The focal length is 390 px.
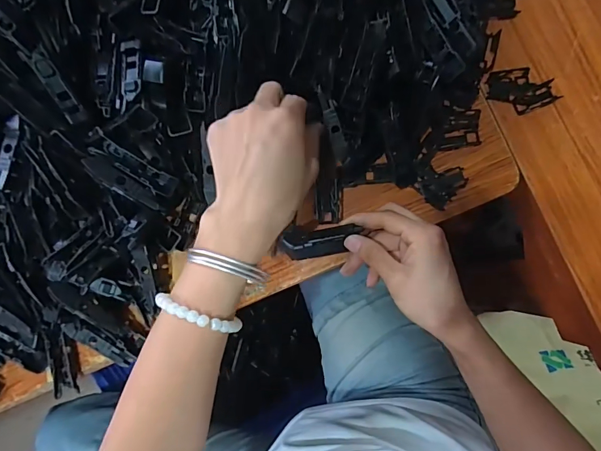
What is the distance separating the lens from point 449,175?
1.099 feet

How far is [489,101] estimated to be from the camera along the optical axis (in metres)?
0.36

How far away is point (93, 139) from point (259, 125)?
0.15m

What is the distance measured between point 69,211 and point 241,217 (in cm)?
17.3

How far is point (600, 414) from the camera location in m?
0.62

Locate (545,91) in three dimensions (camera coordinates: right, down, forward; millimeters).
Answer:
(228, -124, 357)

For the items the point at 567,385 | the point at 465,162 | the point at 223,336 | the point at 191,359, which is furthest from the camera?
the point at 567,385

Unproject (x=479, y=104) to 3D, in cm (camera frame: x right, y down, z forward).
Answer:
(16.6, -11.2, 36.0)

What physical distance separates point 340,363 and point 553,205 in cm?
28.7

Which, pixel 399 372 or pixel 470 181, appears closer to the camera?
pixel 470 181

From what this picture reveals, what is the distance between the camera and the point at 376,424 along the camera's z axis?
343 mm

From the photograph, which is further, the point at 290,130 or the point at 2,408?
the point at 2,408

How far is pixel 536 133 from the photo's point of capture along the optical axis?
0.35 m

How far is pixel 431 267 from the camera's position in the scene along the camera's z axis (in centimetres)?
28.7

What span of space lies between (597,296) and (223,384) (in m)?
0.61

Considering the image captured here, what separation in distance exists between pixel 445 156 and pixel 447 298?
13.9cm

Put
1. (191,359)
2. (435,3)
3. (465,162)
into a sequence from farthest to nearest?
1. (465,162)
2. (435,3)
3. (191,359)

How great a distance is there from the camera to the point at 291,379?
75.4 cm

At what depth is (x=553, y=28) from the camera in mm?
366

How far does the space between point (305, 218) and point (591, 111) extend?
28.2 cm

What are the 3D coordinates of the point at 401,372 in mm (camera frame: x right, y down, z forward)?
(115, 167, 432)

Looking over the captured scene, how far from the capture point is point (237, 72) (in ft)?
1.05

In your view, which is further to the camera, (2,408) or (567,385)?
(567,385)
